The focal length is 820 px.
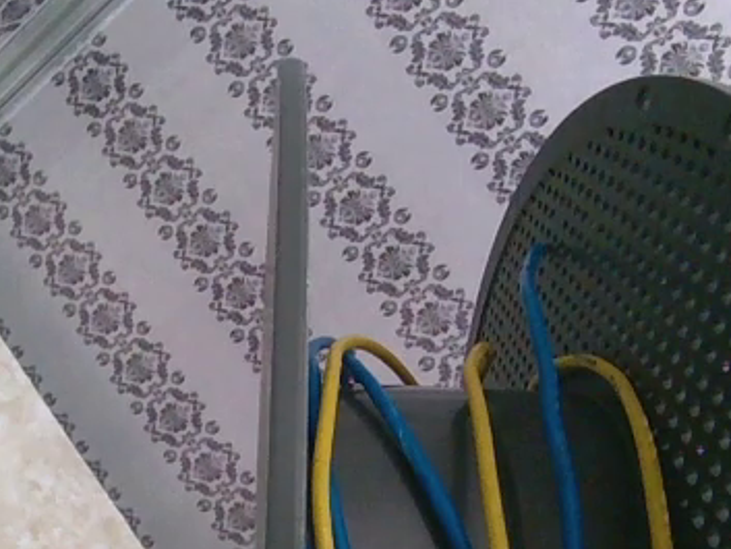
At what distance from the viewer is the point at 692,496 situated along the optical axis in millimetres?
127

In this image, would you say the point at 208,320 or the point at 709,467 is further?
the point at 208,320

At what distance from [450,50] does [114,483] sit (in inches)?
20.51

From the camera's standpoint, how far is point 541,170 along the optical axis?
7.79 inches

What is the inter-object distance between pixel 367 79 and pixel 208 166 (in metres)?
0.16

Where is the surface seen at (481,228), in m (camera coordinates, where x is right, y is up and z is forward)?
(0.096, 0.037, 0.716)

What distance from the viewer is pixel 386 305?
73.7 centimetres

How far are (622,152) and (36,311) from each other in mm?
746

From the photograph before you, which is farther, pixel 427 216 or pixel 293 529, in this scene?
pixel 427 216

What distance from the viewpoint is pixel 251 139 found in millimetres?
744

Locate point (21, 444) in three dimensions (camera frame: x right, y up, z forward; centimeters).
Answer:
(-30.1, -14.8, 67.5)

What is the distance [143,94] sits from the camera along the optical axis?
757 millimetres

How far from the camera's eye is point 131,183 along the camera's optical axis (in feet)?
2.52

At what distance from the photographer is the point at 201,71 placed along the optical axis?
74.6 centimetres

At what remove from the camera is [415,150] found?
2.361 ft

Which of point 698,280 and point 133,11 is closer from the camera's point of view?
point 698,280

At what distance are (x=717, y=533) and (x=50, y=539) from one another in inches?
24.60

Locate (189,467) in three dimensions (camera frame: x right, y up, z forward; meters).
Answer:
(-0.175, -0.192, 0.785)

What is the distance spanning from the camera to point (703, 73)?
26.62 inches

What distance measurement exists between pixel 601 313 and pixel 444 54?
575mm

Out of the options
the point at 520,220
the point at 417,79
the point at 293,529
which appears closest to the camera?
the point at 293,529

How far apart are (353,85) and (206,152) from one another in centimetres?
14.6

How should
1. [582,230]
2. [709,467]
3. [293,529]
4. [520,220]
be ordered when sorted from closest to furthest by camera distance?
[293,529] < [709,467] < [582,230] < [520,220]
